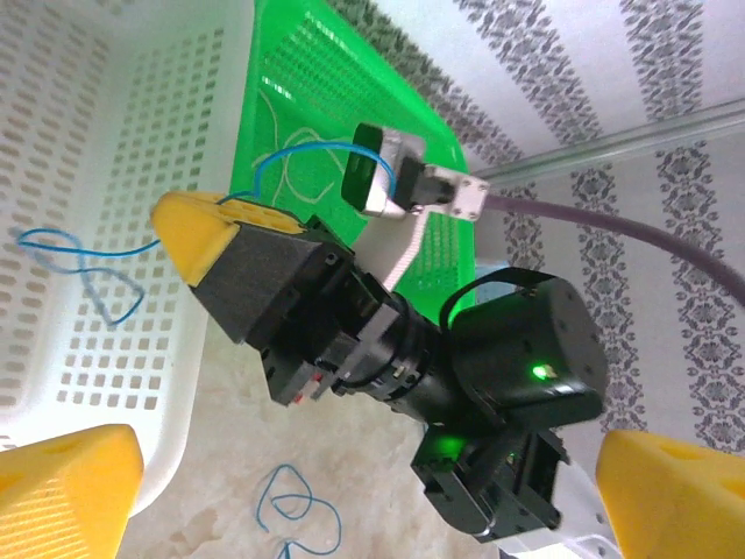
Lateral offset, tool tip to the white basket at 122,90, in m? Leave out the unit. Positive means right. -0.18
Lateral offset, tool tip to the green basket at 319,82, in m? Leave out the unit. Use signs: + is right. -0.05
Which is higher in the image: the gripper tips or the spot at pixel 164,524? the gripper tips
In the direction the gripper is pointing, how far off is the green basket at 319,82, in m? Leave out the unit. 0.43
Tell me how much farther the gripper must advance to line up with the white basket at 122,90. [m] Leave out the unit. 0.29
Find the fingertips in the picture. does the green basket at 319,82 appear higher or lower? higher
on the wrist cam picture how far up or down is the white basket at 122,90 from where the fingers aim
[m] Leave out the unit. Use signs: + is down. -0.05
